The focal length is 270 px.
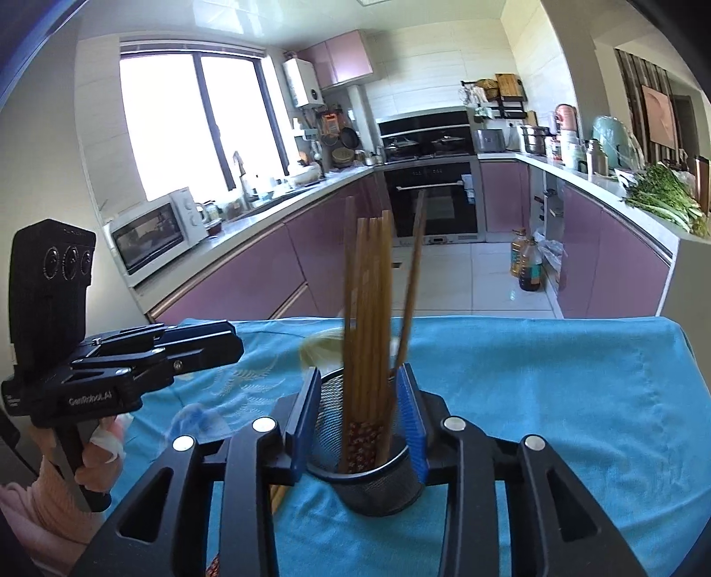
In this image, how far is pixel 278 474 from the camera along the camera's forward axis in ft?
0.205

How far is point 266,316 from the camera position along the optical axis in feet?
3.384

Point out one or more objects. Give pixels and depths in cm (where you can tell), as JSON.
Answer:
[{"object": "blue flowered tablecloth", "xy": [556, 400], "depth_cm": 19.8}, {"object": "black mesh cup", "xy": [378, 488]}, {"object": "microwave", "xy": [151, 231], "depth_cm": 72.9}]

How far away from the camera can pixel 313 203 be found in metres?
1.368

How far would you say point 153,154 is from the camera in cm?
101.6

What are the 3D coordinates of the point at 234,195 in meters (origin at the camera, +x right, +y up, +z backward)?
(-0.722, 0.659, -1.407)

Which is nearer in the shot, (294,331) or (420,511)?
(420,511)

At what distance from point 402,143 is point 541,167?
136.8cm

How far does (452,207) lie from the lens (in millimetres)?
2092

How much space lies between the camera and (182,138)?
3.860 feet

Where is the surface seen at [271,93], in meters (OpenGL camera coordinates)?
(-0.742, 1.859, -1.744)

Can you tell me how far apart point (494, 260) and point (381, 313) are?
203.1 cm

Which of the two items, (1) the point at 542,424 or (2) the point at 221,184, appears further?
(2) the point at 221,184

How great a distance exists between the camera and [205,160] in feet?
4.503

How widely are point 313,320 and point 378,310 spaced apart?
0.788ft

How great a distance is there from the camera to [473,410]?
226 millimetres

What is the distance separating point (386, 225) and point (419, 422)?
0.442ft

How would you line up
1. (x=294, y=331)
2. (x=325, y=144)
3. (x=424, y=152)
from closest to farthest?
(x=294, y=331) < (x=424, y=152) < (x=325, y=144)
